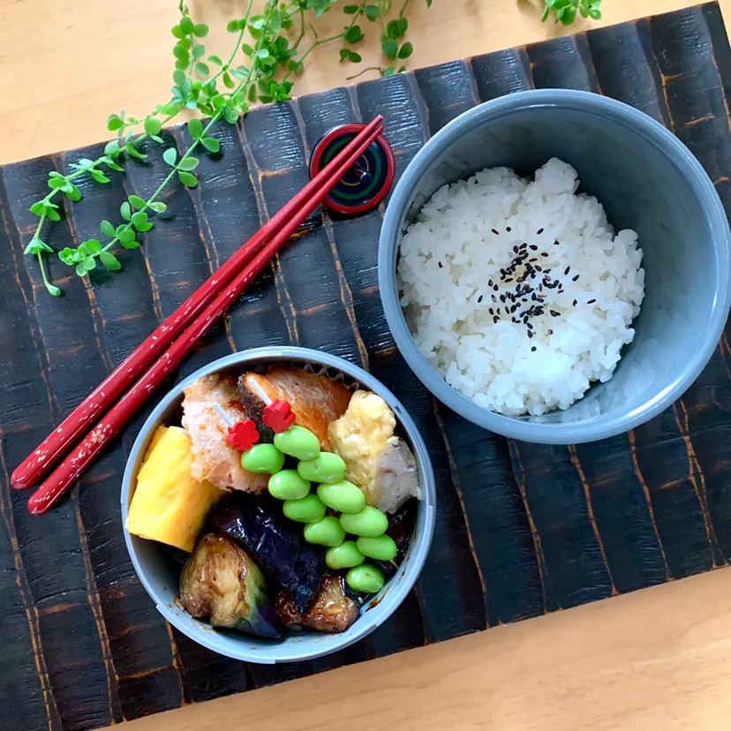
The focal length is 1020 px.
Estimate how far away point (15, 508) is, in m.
0.43
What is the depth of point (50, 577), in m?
0.43
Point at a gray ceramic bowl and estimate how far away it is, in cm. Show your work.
Position in the image: (169, 570)
Edges: (222, 652), (342, 358)
Size in the image = √((342 - 222)² + (652 - 358)²) = 318 px
Physical size ≈ 12.3 cm
Distance = focal length · physical size / size in the image = 1020 · 12.3 / 318 = 39.5 cm
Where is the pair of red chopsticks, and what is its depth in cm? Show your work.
Position in the image: (166, 334)
Edges: (28, 507), (381, 118)
Size in the image = √((381 - 28)² + (507 - 118)²) = 525 px
Physical size ≈ 21.7 cm
Distance = focal length · physical size / size in the image = 1020 · 21.7 / 525 = 42.2 cm
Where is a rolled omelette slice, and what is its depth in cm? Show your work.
Position in the image: (169, 493)
Edges: (169, 426), (170, 545)
Size in the image = √((170 - 169)² + (545 - 426)²) = 119 px
Physical size ≈ 4.6 cm
Distance = focal length · physical size / size in the image = 1020 · 4.6 / 119 = 39.4 cm
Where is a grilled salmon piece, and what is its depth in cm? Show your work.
Position in the image: (215, 433)
Edges: (202, 377), (231, 488)
Size in the image = √((231 - 202)² + (488 - 377)²) = 115 px
Physical size ≈ 4.4 cm
Distance = focal length · physical size / size in the image = 1020 · 4.4 / 115 = 39.0 cm
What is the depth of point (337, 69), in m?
0.46
